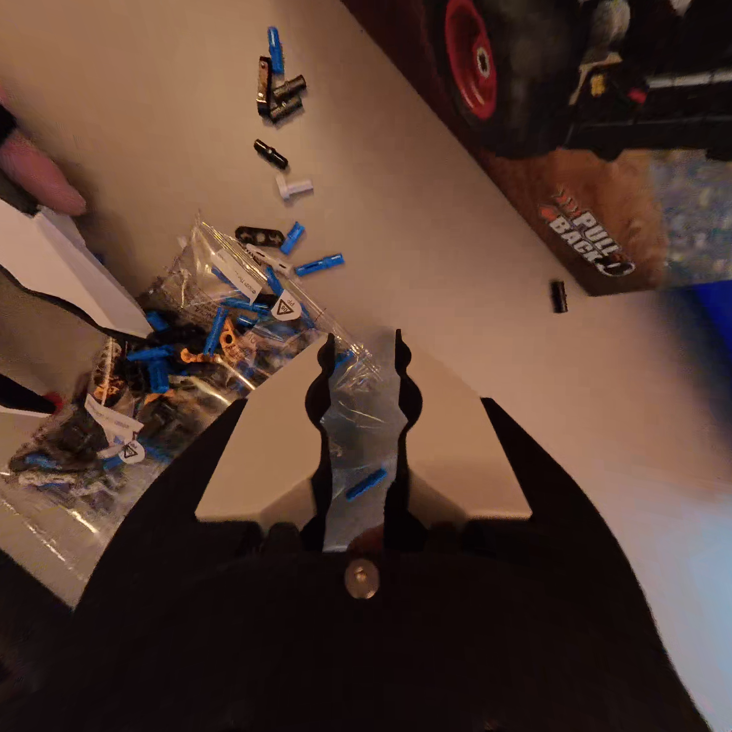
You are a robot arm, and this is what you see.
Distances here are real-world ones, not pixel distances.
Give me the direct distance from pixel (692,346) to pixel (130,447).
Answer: 29.7 cm
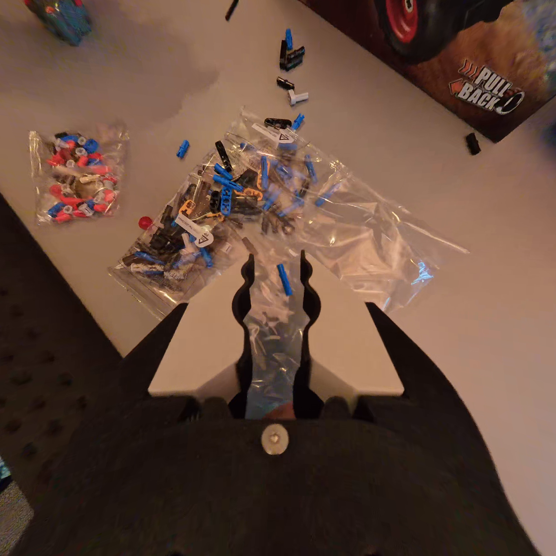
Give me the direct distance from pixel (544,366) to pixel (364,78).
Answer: 25.7 cm
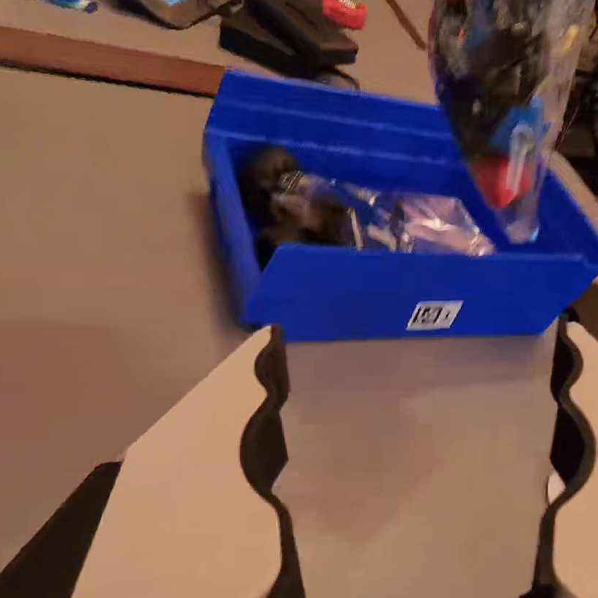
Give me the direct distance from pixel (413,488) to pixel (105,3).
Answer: 60.3 cm
